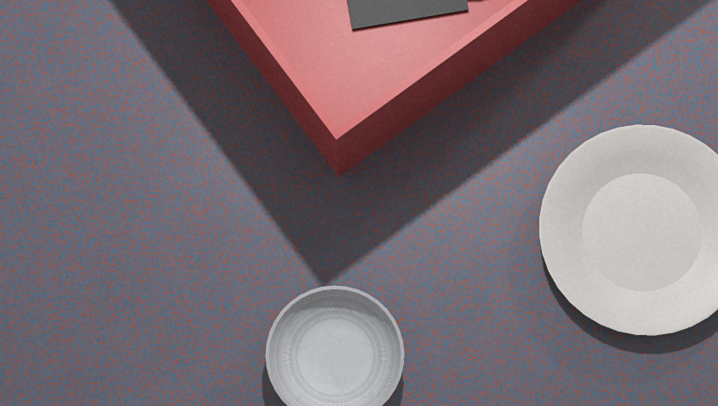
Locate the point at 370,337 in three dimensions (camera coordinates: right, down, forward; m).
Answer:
(0.010, 0.115, 1.412)

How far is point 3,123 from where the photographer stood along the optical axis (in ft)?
4.753

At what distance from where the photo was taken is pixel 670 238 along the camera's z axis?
4.682 feet

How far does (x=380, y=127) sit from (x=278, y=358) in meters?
0.216

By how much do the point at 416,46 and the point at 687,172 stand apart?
0.261 metres

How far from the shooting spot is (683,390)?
55.54 inches

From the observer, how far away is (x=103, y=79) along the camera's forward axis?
1.455 m

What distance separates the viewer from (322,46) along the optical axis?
1.456 metres

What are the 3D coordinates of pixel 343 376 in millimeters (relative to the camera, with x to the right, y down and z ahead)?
(-13, 149, 1409)

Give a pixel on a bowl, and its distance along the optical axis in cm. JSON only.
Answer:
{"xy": [334, 349], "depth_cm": 141.3}

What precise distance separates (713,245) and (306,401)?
375 mm

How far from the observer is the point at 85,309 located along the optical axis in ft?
4.668

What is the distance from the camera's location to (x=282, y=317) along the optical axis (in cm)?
139.0

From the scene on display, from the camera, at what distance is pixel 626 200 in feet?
4.700

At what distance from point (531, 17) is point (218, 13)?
275mm
